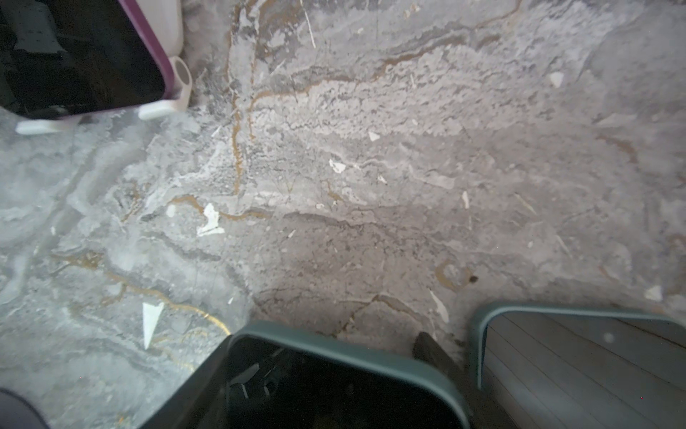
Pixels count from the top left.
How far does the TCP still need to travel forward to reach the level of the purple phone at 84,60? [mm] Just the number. 36
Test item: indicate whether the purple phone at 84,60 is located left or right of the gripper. left
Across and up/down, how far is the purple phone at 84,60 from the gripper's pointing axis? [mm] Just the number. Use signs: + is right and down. -82, -94
